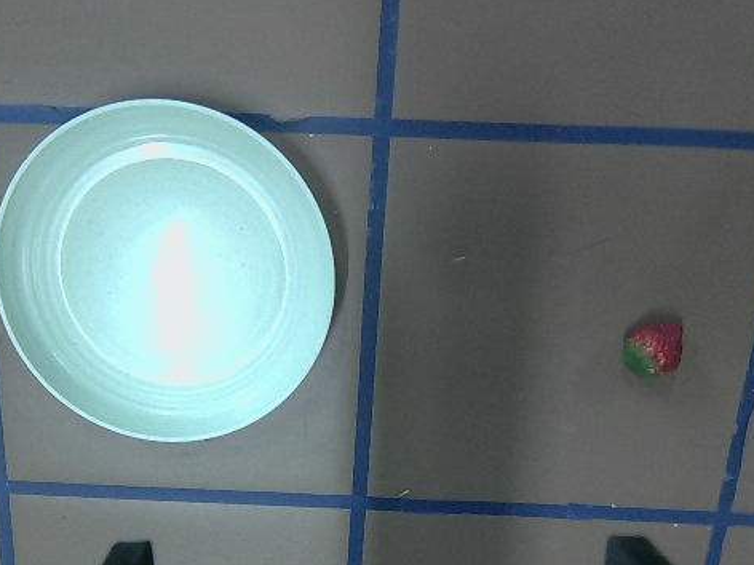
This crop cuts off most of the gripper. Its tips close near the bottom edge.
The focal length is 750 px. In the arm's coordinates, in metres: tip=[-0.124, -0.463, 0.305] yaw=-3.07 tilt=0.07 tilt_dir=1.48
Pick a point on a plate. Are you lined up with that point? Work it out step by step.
Plate: pixel (163, 278)
Where the gripper would land: (359, 301)
Offset right in the image ≈ -0.117 m
Offset up in the image ≈ 0.017 m
Image right, in the arm's axes = (cos(yaw), sin(yaw)) = (cos(-3.07), sin(-3.07)) = (-0.997, -0.072)
Image up, in the arm's axes = (-sin(yaw), cos(yaw)) = (0.072, -0.997)
Move = offset right * image right + offset up * image up = -0.117 * (-0.997, -0.072) + 0.017 * (0.072, -0.997) = (0.118, -0.009) m
Goal = tip + move = (-0.124, -0.463) + (0.118, -0.009) = (-0.006, -0.472) m
Distance to move = sqrt(0.118^2 + (-0.009)^2) = 0.118 m
Lined up (within 0.02 m)? 0.118 >= 0.02, so no
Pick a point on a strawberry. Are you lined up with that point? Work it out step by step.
Strawberry: pixel (654, 347)
Where the gripper would land: (359, 301)
Offset right in the image ≈ 0.169 m
Offset up in the image ≈ -0.025 m
Image right, in the arm's axes = (cos(yaw), sin(yaw)) = (cos(-3.07), sin(-3.07)) = (-0.997, -0.072)
Image up, in the arm's axes = (-sin(yaw), cos(yaw)) = (0.072, -0.997)
Move = offset right * image right + offset up * image up = 0.169 * (-0.997, -0.072) + (-0.025) * (0.072, -0.997) = (-0.170, 0.013) m
Goal = tip + move = (-0.124, -0.463) + (-0.170, 0.013) = (-0.294, -0.450) m
Distance to move = sqrt((-0.170)^2 + 0.013^2) = 0.170 m
Lined up (within 0.02 m)? 0.170 >= 0.02, so no
